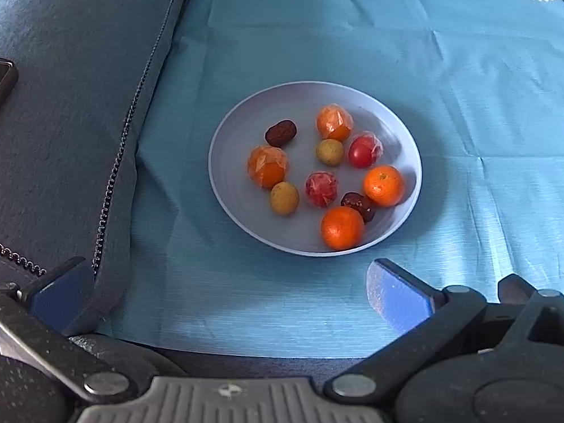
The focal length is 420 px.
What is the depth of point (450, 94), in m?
0.450
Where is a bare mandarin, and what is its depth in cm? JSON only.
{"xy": [384, 186], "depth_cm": 35.2}
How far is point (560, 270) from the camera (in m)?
0.304
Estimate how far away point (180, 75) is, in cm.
50.6
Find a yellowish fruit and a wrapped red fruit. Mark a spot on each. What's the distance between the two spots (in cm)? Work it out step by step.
Yellowish fruit: at (284, 197), depth ≈ 36.1 cm
Wrapped red fruit: at (322, 190), depth ≈ 35.9 cm
Gap in the image plane ≈ 3.4 cm
Depth gap = 36.1 - 35.9 = 0.2 cm
Distance = √(gap in the image plane² + depth gap²) = √(3.4² + 0.2²) = 3.4 cm
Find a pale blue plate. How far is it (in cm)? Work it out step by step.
Location: (240, 127)
Edge pixels: (208, 169), (421, 169)
Size in the image = 421 - 208 = 213 px
Real size ≈ 20.0 cm
Distance = focal length × real size / size in the image = 420 × 20.0 / 213 = 39.4 cm
